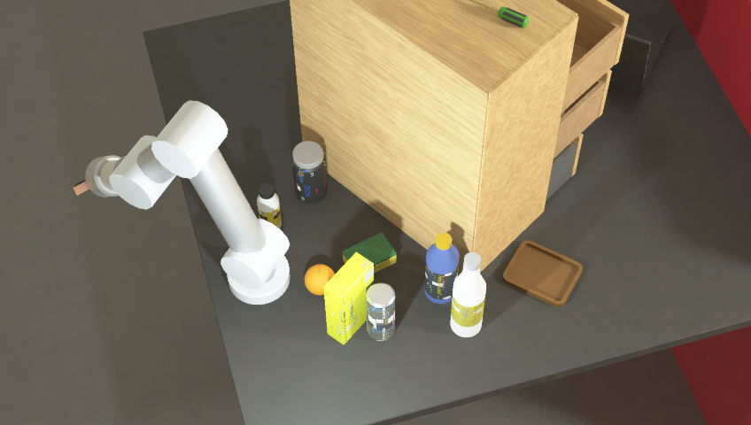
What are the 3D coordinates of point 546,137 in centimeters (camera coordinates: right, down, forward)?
(31.6, -13.8, 234.0)

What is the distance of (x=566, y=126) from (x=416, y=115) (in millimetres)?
352

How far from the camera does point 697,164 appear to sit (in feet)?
8.69

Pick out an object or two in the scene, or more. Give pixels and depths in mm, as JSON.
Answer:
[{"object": "bottle", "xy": [268, 204], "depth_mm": 2486}, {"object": "can", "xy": [381, 312], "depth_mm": 2322}]

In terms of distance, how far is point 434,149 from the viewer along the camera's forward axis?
7.398ft

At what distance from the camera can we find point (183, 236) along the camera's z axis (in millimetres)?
3669

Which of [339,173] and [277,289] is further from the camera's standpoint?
[339,173]

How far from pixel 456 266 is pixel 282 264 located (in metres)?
0.35

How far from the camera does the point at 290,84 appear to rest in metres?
2.78

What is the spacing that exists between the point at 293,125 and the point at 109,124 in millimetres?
1356

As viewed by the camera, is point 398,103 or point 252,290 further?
point 252,290

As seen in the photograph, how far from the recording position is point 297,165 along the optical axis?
2.50 meters

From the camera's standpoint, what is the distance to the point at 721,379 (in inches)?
124.46

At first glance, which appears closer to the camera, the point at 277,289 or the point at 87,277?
the point at 277,289

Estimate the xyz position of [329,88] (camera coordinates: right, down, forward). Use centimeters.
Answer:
(-8.8, -23.5, 239.6)

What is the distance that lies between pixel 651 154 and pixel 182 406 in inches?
56.78

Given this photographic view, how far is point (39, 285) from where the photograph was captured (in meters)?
3.58

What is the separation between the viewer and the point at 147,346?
3.47 metres
